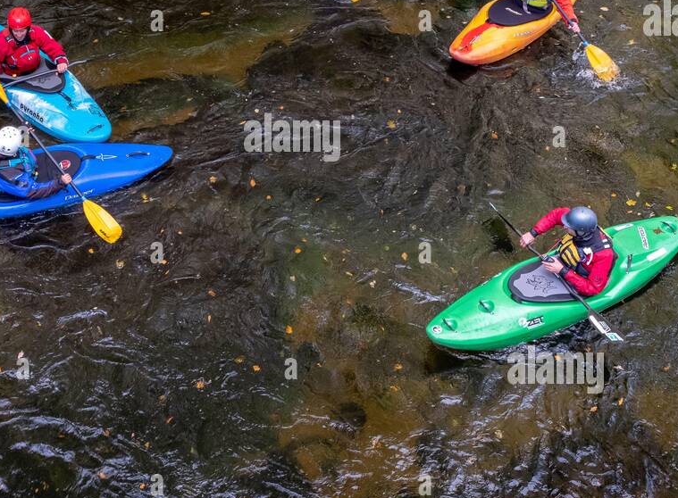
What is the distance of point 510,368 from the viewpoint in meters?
6.30

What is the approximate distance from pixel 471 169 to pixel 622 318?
1.92 metres

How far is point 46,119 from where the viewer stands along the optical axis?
744cm

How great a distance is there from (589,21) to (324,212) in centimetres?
410

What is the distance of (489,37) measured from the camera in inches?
329

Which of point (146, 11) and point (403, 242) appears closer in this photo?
point (403, 242)

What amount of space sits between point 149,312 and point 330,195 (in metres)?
1.96

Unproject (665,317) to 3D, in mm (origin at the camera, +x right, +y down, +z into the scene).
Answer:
(2591, 531, 6626)

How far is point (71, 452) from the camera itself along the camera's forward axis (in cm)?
569

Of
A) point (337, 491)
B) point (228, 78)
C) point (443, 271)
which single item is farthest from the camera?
point (228, 78)

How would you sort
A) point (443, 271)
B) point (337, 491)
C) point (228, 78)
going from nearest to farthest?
point (337, 491), point (443, 271), point (228, 78)

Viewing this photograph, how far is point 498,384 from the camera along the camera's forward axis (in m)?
6.22

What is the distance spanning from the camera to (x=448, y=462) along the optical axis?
5784 mm

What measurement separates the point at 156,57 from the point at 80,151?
5.71ft

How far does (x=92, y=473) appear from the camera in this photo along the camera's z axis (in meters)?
5.59

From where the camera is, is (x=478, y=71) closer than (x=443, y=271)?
No

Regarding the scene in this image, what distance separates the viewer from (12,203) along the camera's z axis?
269 inches

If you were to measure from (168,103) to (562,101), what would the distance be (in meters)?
4.02

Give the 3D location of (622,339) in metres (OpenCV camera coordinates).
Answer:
(2.18, 0.69, 6.43)

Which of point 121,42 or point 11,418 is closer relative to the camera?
point 11,418

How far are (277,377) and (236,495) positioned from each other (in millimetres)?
927

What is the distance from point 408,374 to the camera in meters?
6.19

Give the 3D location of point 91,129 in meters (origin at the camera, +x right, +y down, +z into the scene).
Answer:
(-2.37, -1.14, 7.48)
